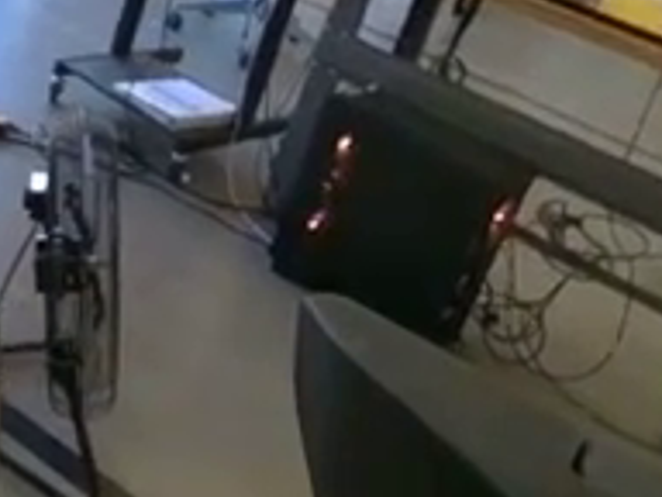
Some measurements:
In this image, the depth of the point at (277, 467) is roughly 224 cm.
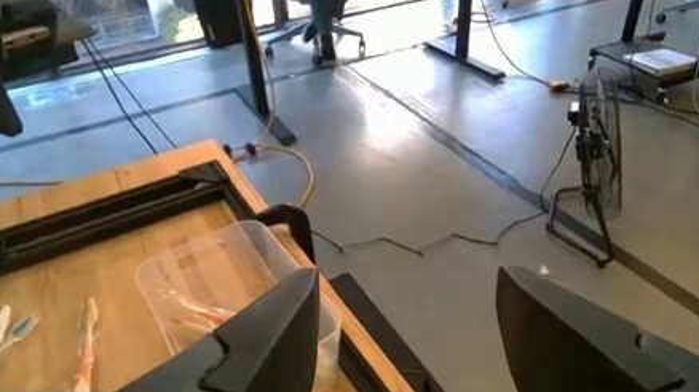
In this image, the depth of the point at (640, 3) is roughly 305 cm.
